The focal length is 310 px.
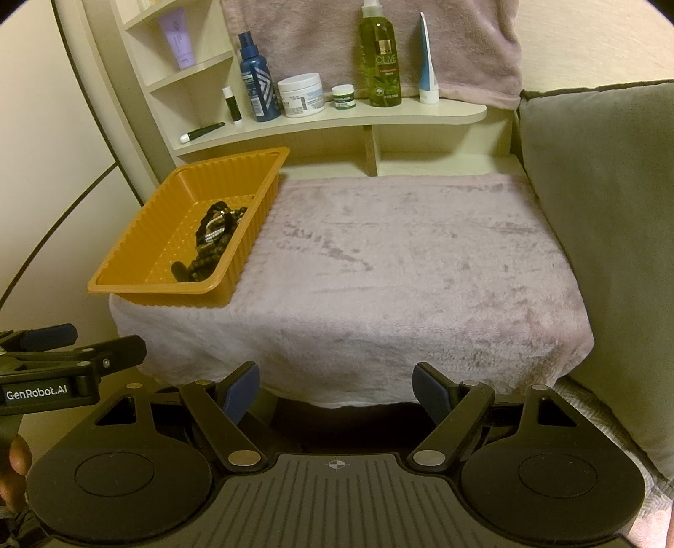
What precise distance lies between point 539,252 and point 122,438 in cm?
37.6

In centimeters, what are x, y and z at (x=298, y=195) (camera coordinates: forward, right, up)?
(43.9, -5.2, 13.7)

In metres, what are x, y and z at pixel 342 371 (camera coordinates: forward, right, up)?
(0.322, 0.008, -0.084)

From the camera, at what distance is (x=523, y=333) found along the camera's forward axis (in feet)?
0.820

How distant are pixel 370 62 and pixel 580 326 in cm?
40.2

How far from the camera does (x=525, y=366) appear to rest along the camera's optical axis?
0.263 m

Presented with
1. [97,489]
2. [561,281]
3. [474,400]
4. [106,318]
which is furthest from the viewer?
[106,318]

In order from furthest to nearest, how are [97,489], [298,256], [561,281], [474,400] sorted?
1. [298,256]
2. [561,281]
3. [474,400]
4. [97,489]

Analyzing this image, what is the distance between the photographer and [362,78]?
39.7cm

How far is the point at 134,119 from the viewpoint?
0.504m

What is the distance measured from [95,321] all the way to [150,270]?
0.994ft

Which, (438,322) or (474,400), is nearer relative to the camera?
(474,400)

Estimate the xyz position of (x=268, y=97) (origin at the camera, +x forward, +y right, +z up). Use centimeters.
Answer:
(40.6, -9.9, 29.2)

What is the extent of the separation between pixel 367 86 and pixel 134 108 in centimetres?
48.9

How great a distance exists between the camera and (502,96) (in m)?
0.353

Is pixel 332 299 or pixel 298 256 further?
pixel 298 256

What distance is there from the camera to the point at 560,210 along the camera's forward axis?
0.288 metres

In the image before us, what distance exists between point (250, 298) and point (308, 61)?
36.3 cm

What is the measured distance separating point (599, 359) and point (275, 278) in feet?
1.201

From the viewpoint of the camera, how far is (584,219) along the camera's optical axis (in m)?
0.247

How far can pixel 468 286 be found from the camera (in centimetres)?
29.0

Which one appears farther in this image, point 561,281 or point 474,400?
point 561,281

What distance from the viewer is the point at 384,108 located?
0.385 m
